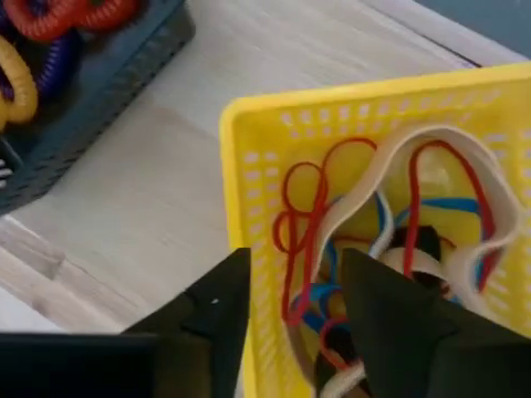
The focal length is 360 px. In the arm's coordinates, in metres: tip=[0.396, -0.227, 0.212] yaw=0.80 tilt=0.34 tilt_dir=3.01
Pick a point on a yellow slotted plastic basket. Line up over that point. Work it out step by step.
Yellow slotted plastic basket: pixel (521, 104)
Going straight down, the gripper lands at: (312, 229)
Error right in the picture ~ 0.079 m
Error up in the picture ~ 0.052 m
Picture right, in the arm's axes = (cos(yaw), sin(yaw)) = (cos(0.80), sin(0.80)) = (0.697, 0.717)
Picture up, in the arm's axes = (-sin(yaw), cos(yaw)) = (-0.717, 0.697)
Move = error right * picture right + error up * picture up = 0.079 * (0.697, 0.717) + 0.052 * (-0.717, 0.697) = (0.018, 0.093) m
Goal = tip + move = (0.396, -0.227) + (0.018, 0.093) = (0.414, -0.134) m
Length of the move = sqrt(0.018**2 + 0.093**2) = 0.095 m
Lined up before the move (within 0.02 m)? 0.095 >= 0.02, so no
